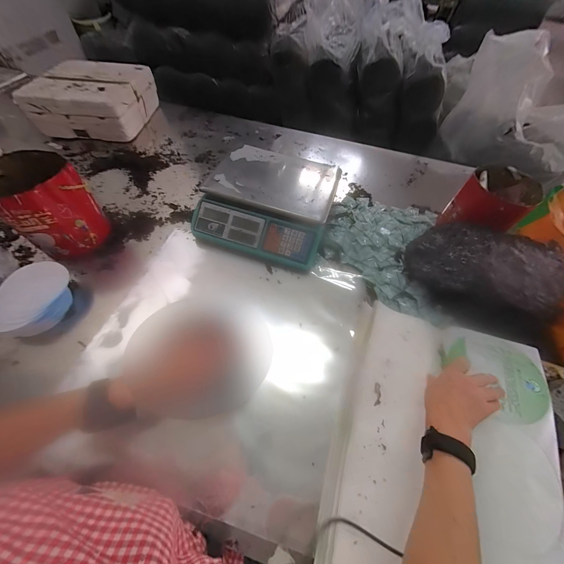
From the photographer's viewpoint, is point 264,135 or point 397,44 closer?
point 264,135

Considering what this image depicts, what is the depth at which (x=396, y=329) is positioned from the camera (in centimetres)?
50.1

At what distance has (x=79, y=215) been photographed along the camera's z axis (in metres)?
0.533

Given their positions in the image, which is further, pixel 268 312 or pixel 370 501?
pixel 268 312

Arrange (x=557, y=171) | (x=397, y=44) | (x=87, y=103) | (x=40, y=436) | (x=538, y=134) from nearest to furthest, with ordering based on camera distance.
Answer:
(x=40, y=436) < (x=87, y=103) < (x=557, y=171) < (x=538, y=134) < (x=397, y=44)

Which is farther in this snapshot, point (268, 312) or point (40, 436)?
point (268, 312)

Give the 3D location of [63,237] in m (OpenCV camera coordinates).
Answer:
(-0.484, -0.099, 0.529)

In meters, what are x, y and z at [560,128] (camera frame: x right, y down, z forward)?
(1.202, -0.663, 1.028)

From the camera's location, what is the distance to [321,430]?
423 mm

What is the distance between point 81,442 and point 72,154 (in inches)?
33.28

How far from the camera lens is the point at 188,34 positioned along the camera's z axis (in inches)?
43.27

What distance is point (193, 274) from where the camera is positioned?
0.581 meters

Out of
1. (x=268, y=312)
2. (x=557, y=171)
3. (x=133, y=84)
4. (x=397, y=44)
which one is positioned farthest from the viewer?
(x=397, y=44)

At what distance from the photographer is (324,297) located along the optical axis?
0.566 meters

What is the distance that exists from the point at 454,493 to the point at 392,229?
0.532 meters

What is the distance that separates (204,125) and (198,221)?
1.785 ft

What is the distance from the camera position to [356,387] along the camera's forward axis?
0.452 metres

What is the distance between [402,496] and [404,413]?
0.379 ft

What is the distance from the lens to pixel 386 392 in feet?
1.450

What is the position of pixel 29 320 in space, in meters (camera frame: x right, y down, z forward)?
(-0.480, 0.073, 0.455)

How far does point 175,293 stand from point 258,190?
0.319 meters

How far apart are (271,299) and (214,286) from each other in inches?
5.58

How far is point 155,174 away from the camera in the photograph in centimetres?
76.0
